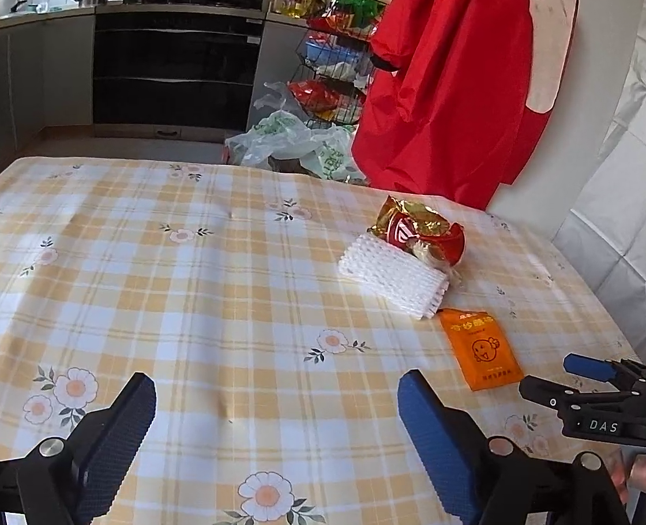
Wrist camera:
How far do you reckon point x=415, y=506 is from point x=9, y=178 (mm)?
692 mm.
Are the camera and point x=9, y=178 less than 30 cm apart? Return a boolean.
False
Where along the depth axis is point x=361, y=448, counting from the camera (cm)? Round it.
26 cm.
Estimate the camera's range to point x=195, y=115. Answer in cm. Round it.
175 cm.
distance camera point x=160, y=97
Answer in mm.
1623 mm.
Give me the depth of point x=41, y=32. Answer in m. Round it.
1.10 m.
